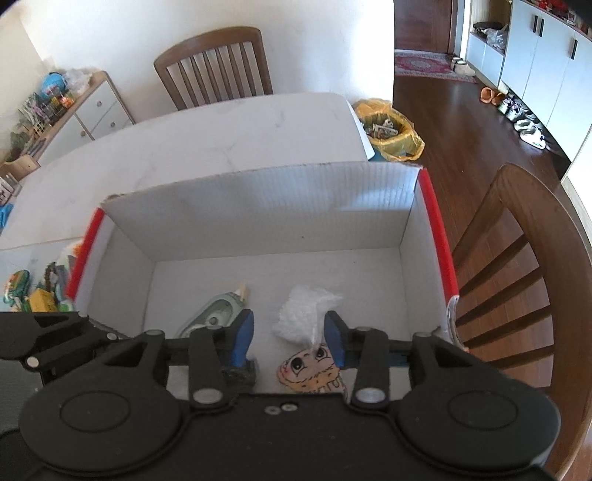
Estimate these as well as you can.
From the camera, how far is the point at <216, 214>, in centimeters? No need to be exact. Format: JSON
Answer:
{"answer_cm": 24}
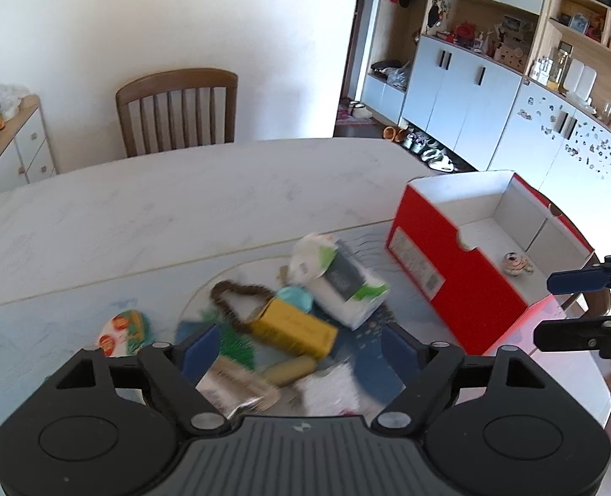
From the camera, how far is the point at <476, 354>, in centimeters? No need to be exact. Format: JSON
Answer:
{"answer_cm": 31}
